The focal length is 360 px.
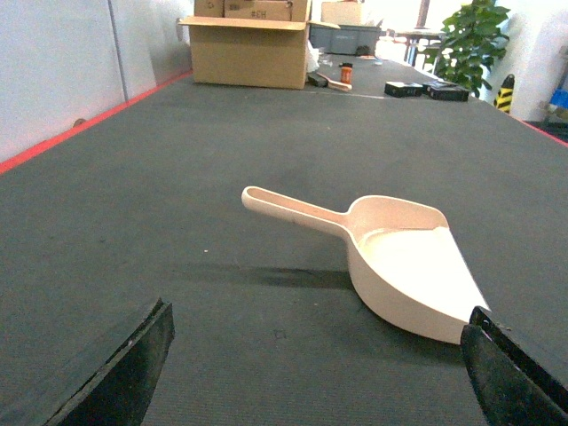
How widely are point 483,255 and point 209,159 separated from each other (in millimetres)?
539

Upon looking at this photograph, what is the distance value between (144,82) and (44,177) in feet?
2.587

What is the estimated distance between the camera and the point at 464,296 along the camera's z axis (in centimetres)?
39.7

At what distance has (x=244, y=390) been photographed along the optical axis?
0.967ft

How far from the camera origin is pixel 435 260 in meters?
0.455

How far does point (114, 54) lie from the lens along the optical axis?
1085 mm

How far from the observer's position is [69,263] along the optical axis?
0.428 m

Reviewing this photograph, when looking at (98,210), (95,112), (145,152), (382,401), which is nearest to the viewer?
(382,401)

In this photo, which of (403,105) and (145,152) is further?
(403,105)

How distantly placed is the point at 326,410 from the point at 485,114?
1246 mm

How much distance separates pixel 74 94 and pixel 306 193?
2.357 ft

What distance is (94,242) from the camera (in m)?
0.466

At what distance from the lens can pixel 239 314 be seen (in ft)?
1.206

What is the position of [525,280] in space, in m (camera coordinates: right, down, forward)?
(0.288, 0.079, 0.435)

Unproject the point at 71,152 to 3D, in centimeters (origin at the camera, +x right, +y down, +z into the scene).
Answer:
(-47.7, -14.1, 75.4)

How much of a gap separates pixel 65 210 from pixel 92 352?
55.3cm

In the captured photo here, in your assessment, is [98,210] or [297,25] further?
[297,25]

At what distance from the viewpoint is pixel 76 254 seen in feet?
1.456

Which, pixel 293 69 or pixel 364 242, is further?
pixel 293 69

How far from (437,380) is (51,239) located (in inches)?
19.40

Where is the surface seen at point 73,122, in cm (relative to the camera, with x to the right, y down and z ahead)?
(-57.9, -25.2, 92.3)

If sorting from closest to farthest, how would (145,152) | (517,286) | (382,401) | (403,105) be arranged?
1. (382,401)
2. (517,286)
3. (145,152)
4. (403,105)

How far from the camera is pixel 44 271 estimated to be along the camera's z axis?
16.26 inches
